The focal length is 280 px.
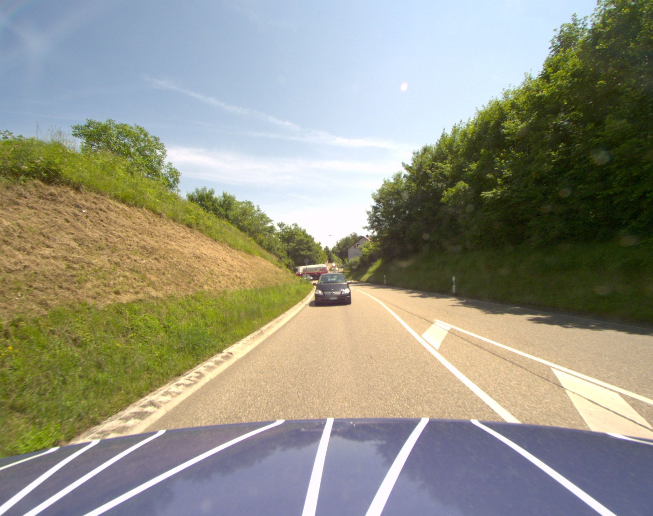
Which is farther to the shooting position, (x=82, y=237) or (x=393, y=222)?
(x=393, y=222)

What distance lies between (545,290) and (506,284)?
7.57ft

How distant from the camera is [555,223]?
12.7 metres

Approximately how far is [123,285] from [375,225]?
35.6 meters

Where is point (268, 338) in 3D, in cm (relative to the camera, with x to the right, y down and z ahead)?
(-150, 211, 718)

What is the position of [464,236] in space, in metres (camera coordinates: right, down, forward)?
(10.85, -1.66, 22.09)

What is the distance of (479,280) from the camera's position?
1619 cm

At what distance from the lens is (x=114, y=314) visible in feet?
15.5

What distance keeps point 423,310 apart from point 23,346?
10905 millimetres

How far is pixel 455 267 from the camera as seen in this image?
20023 mm

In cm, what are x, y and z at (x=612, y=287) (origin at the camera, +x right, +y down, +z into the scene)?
(954, 99, 915)

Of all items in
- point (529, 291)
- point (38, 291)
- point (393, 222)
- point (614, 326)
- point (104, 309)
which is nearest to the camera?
point (38, 291)

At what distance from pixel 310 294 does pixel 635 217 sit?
53.6 ft

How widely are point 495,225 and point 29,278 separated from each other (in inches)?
815

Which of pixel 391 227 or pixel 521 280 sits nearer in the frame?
pixel 521 280

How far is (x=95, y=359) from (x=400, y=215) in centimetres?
3111

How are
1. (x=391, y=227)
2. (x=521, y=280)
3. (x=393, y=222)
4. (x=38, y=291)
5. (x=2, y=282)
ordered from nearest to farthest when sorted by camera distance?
(x=2, y=282), (x=38, y=291), (x=521, y=280), (x=393, y=222), (x=391, y=227)

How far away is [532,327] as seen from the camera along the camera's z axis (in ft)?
24.4

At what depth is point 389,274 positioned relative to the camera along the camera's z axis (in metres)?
34.2

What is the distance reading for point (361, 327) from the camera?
831 centimetres

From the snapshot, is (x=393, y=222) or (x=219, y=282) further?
(x=393, y=222)

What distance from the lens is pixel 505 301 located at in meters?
12.6

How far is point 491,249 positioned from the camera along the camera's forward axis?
18.5 m
